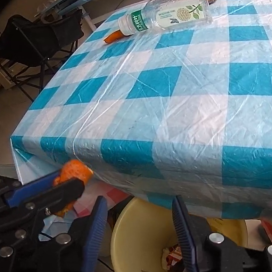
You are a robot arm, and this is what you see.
[request] Which one is deeper in the image, the peel near 74,171 or the basin near 137,256?
[reply] basin
[request] Say which is more distant from the camera: the spot at pixel 40,11 or the spot at pixel 117,241.
[reply] spot at pixel 40,11
[request] depth check: the spot at pixel 193,69 vs the spot at pixel 50,97, which is farther
[reply] spot at pixel 50,97
[request] How far back from the lens is the spot at pixel 135,67 in inches? Number only.
[reply] 10.1
[request] How far away does the spot at pixel 181,37 sit from the point where this was shot in inches? Number only.
[reply] 10.4
[request] What is the distance between the camera and the spot at pixel 148,87 in inches? Number only.
[reply] 8.4
[request] Calculate the distance from the spot at pixel 117,241 to the peel near 74,171. Measure in inches. Number only.
[reply] 8.1
